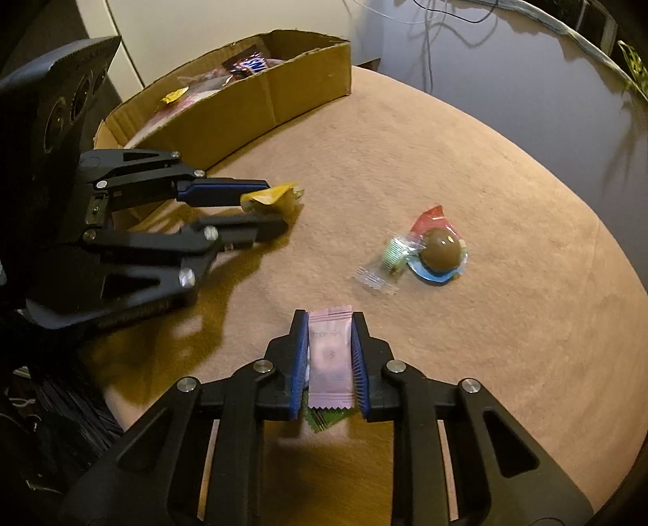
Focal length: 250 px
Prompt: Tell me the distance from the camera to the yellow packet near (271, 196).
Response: 13.3 centimetres

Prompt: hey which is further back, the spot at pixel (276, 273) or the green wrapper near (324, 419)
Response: the spot at pixel (276, 273)

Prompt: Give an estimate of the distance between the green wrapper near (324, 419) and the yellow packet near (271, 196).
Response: 12.0 centimetres

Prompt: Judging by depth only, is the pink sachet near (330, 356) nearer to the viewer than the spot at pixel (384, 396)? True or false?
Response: false

